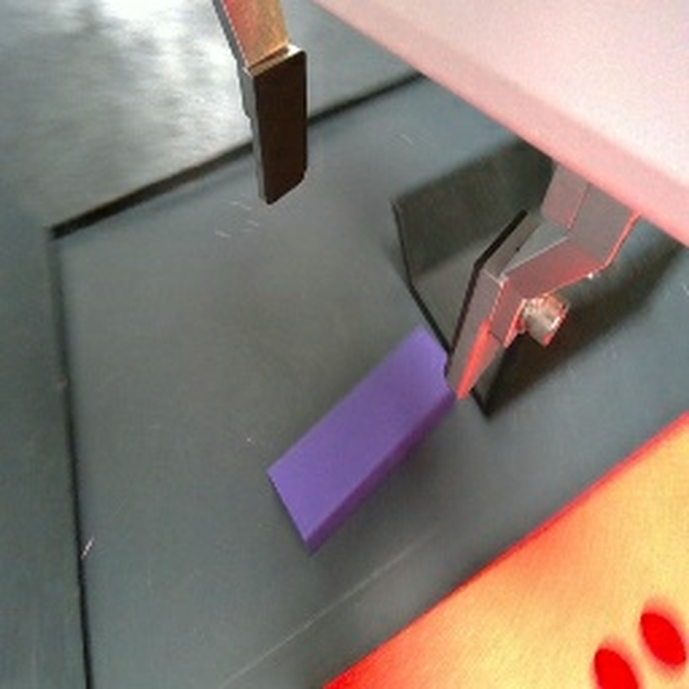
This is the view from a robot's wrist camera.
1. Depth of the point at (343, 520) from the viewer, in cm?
It's about 20.4 cm away.
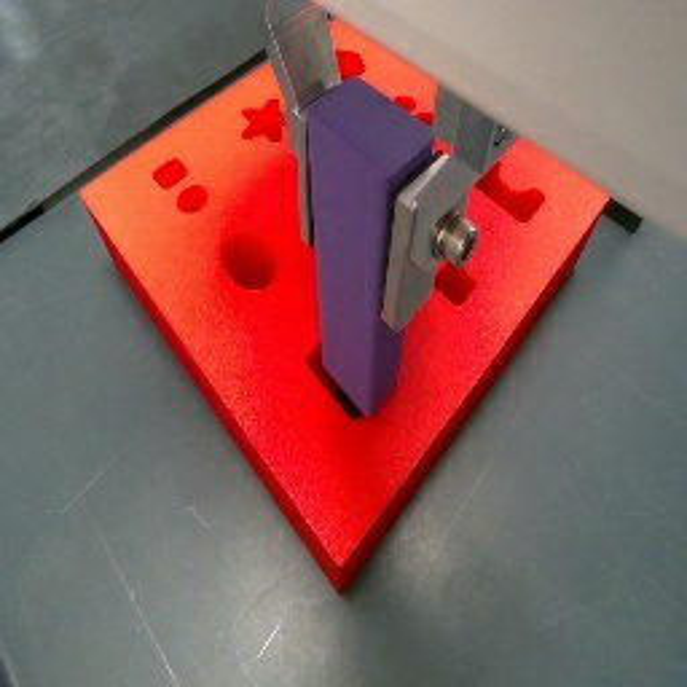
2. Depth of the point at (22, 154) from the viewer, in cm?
It's about 30.7 cm away.
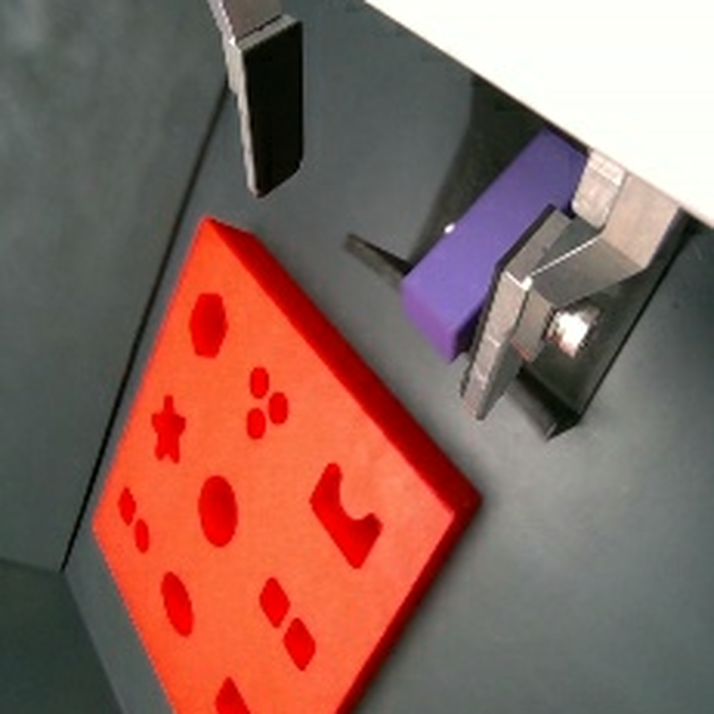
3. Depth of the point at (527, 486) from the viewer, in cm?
It's about 26.9 cm away.
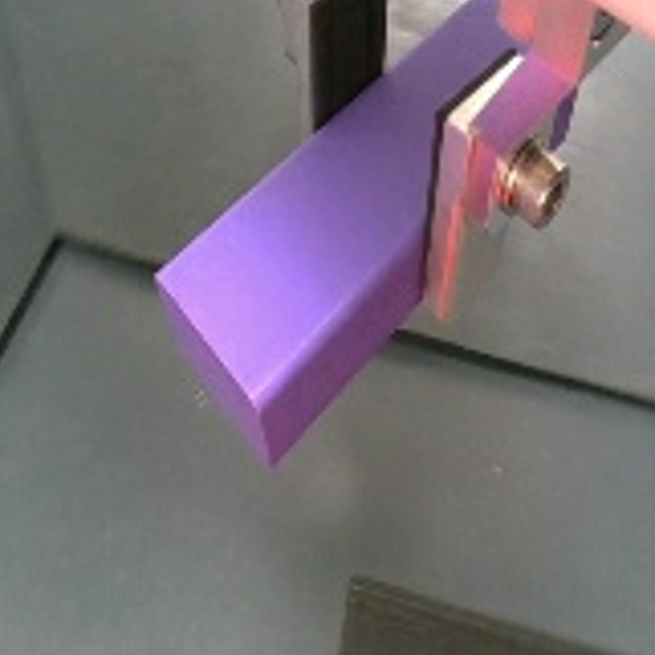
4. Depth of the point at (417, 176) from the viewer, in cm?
It's about 15.1 cm away.
